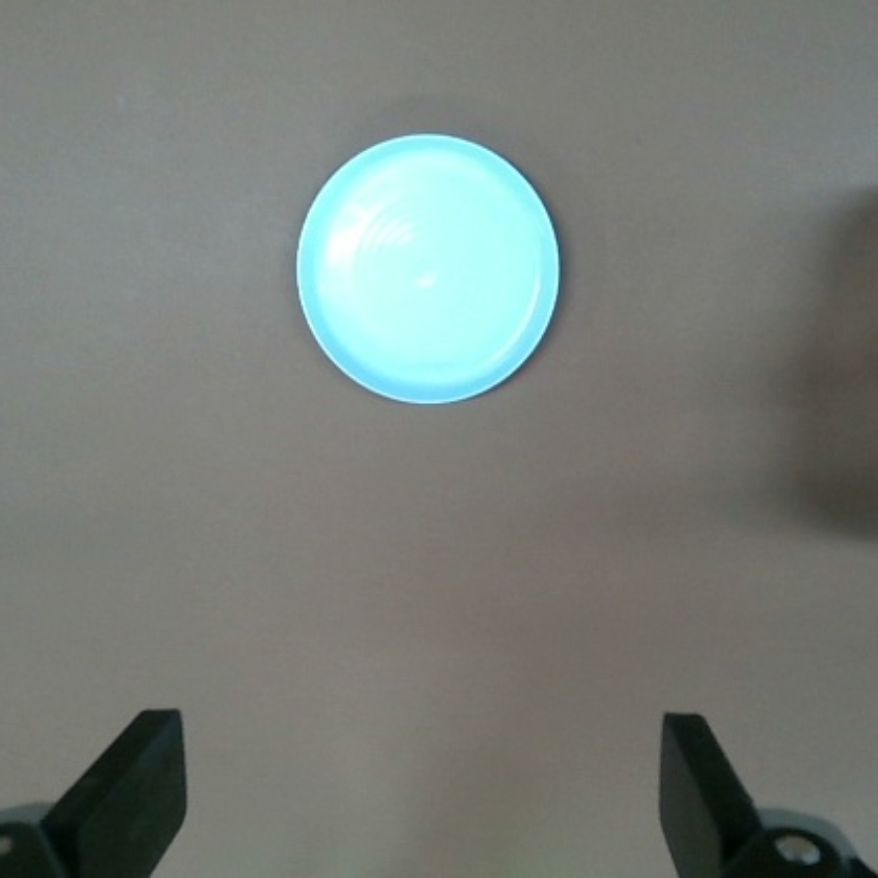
The light blue plate has a width of 18 cm.
